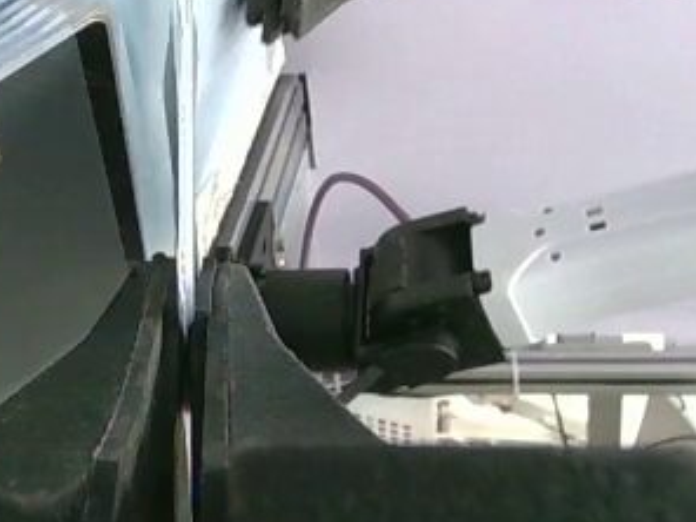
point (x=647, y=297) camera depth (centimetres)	49
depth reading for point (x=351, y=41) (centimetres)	78
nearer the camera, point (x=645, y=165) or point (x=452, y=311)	point (x=452, y=311)
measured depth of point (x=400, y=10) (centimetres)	76
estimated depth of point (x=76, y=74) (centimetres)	15
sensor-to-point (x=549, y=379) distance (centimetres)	90
